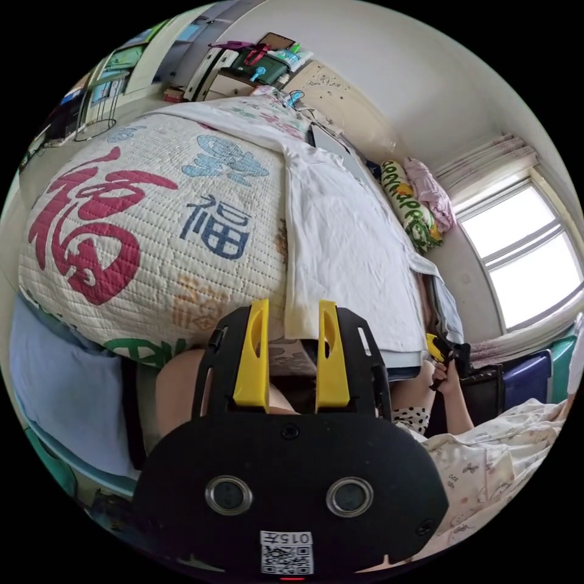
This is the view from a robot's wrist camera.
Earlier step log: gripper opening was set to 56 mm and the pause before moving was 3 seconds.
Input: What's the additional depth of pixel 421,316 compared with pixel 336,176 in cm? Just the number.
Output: 25.4
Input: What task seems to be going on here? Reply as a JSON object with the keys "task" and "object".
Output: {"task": "laying out or folding clothing", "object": "white garment"}
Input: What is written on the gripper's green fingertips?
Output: The gripper's fingertips are yellow, not green, and no writing can be seen on them.
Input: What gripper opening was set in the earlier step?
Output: 56 mm
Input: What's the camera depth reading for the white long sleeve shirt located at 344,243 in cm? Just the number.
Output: 49.3
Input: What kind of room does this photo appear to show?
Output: A bedroom
